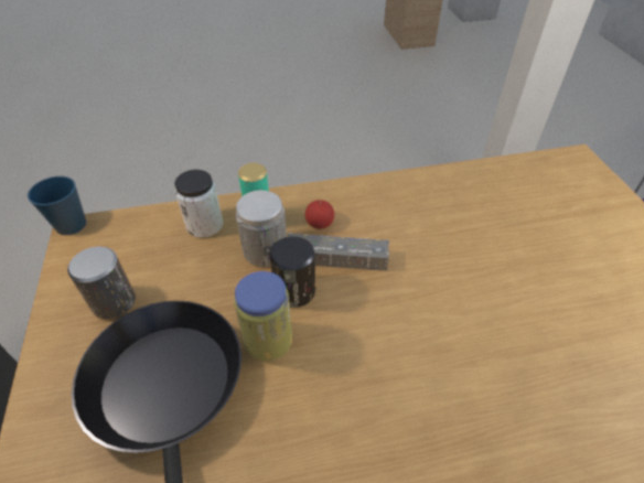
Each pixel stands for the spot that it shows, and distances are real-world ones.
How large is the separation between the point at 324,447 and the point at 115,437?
28.9 centimetres

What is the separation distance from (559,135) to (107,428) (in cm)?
236.1

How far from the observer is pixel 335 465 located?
2.106 ft

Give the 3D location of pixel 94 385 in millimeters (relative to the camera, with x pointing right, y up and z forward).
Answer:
(-338, -214, 707)

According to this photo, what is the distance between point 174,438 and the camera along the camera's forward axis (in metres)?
0.664

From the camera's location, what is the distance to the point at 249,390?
71.6 cm

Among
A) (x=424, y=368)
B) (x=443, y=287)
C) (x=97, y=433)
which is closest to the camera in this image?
(x=97, y=433)

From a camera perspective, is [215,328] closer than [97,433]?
No

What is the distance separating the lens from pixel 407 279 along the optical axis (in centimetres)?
85.9

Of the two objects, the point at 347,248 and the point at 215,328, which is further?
the point at 347,248

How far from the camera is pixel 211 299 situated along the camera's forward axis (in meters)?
0.832

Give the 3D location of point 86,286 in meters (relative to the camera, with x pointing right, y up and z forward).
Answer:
(-0.363, -0.069, 0.733)

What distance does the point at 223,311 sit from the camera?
0.815 metres

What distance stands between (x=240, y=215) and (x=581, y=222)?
2.272 feet

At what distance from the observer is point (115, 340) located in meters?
0.749

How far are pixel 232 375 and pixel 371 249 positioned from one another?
1.077 ft

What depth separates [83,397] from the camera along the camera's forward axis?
2.227 ft
